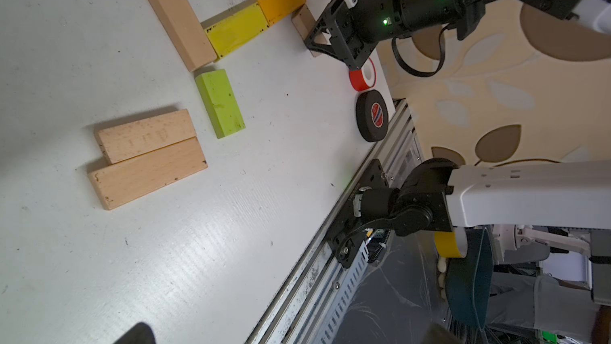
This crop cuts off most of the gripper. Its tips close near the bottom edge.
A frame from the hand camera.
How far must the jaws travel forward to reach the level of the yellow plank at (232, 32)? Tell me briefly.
26.1 centimetres ahead.
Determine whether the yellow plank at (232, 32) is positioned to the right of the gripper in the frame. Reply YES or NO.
NO
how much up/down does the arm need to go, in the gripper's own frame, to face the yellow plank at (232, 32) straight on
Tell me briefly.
Just 9.3 centimetres up.
